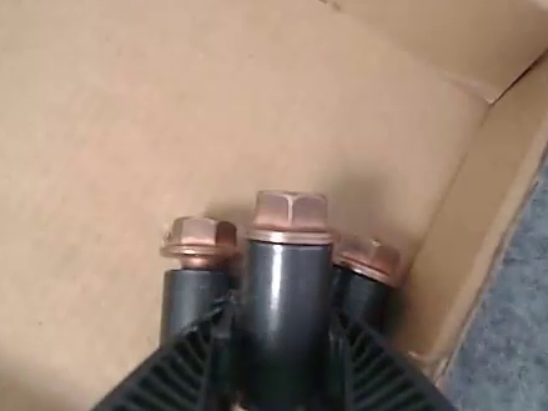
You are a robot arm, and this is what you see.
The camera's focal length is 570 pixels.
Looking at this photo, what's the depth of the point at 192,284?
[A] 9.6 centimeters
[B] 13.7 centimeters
B
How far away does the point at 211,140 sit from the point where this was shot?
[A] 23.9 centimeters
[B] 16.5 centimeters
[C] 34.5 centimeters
B
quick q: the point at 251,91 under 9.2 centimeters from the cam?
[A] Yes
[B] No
B
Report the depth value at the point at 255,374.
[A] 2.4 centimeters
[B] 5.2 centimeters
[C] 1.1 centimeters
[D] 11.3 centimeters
D
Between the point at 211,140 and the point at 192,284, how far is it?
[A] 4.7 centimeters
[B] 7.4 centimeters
A
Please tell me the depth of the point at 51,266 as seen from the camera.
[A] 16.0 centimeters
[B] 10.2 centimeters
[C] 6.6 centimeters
A
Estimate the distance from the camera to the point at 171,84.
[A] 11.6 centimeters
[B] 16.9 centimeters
B
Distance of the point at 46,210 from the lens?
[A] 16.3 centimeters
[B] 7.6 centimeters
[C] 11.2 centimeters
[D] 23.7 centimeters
A
